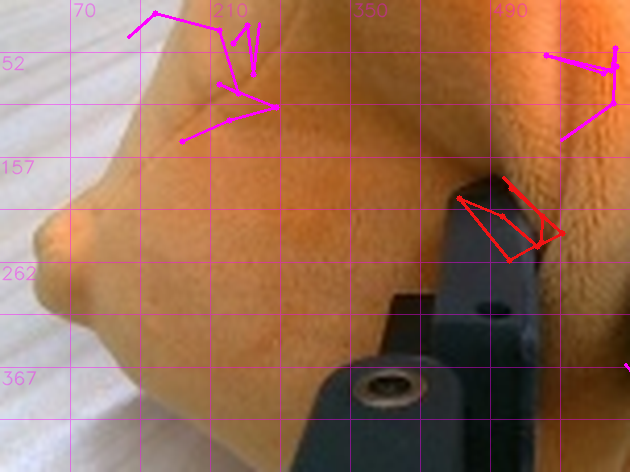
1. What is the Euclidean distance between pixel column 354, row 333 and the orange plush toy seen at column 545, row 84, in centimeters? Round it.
In the real scene, pixel column 354, row 333 and the orange plush toy seen at column 545, row 84 are separated by 4 cm, point to point.
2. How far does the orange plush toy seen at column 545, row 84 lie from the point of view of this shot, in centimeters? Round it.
The orange plush toy seen at column 545, row 84 is at a depth of 9 cm.
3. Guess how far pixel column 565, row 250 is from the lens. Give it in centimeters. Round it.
By my estimate, pixel column 565, row 250 is 9 cm from the camera.
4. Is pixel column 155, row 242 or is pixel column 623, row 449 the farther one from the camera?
From the camera's viewpoint, the farther of pixel column 155, row 242 and pixel column 623, row 449 is pixel column 155, row 242.
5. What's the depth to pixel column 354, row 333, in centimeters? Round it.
In camera coordinates, pixel column 354, row 333 has a depth of 11 cm.
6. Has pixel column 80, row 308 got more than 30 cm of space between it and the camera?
No.
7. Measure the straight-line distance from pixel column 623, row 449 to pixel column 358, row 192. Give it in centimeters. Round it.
Straight-line distance, pixel column 623, row 449 to pixel column 358, row 192: 4 cm.
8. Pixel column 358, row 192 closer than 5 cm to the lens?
No.
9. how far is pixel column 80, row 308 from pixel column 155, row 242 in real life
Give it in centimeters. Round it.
The 3D distance between pixel column 155, row 242 and pixel column 80, row 308 comes to 3 cm.
